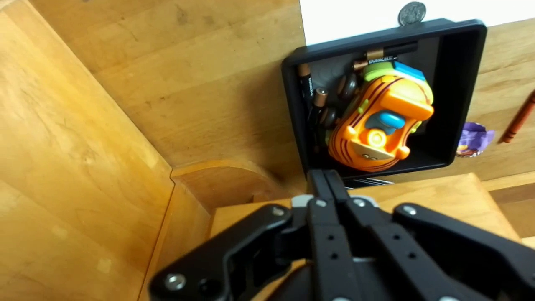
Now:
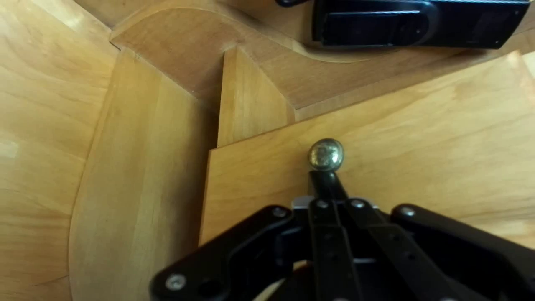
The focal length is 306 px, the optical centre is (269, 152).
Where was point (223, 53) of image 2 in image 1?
[252, 196]
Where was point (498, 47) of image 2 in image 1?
hidden
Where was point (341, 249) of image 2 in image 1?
on the gripper
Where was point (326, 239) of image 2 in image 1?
on the gripper
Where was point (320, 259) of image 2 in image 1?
on the gripper
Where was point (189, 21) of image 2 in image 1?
[235, 174]
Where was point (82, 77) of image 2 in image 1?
[152, 206]
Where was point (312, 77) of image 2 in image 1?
hidden
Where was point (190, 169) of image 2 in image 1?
hidden
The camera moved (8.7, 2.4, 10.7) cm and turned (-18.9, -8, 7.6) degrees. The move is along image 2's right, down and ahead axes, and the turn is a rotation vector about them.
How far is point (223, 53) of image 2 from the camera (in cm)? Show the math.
Same point in image 1: (252, 196)
Lens distortion: small
Without the rotation = (252, 196) rotated by (18.9, 8, -7.6) degrees = (294, 93)
Shift in x = 294 - 223 = 71 px
Pixels from centre = 294 - 269 = 25 px
Depth = (focal length * move right - pixels from centre * move ahead) / shift = (306 * 8.7 - 25 * 10.7) / 71 = (2662.2 - 267.5) / 71 = 2394.7 / 71 = 33.7 cm
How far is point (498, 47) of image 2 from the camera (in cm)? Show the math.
Same point in image 1: hidden, so can't triangulate
Depth by eye ~ 32.1 cm
